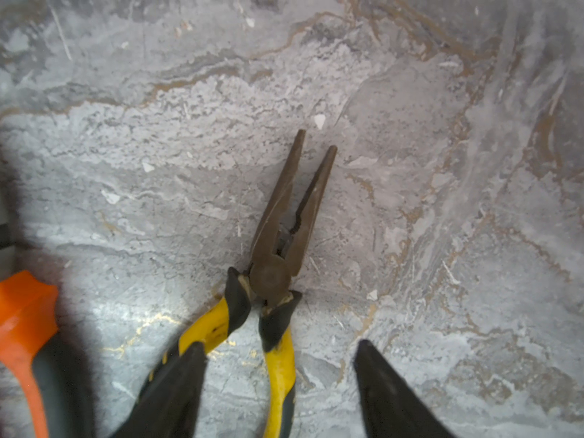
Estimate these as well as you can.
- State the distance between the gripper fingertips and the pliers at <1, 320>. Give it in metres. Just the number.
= 0.103
